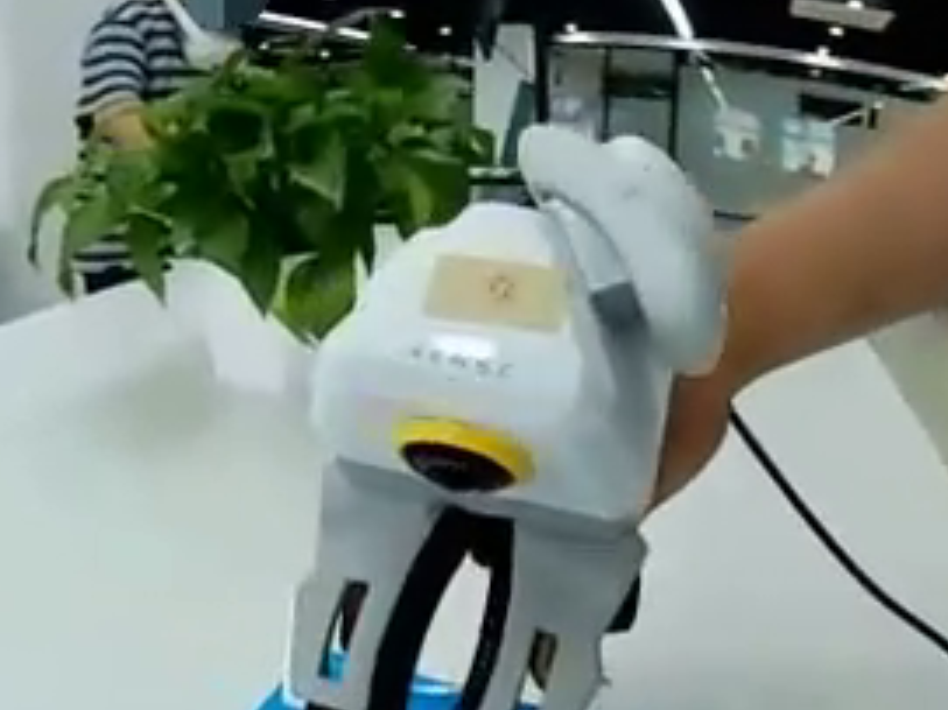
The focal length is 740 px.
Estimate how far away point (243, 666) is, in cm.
32.9
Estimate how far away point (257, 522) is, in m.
0.451
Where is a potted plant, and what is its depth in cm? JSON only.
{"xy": [309, 148], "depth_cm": 49.9}
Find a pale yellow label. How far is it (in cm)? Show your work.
Location: (470, 288)
Endpoints: (433, 285), (565, 301)
Size in pixels = sqrt((565 - 433)**2 + (301 - 285)**2) = 133 px
True size ~ 2.4 cm
Distance = focal length * true size / size in pixels = 740 * 2.4 / 133 = 13.4 cm
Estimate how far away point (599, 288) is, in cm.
13.4
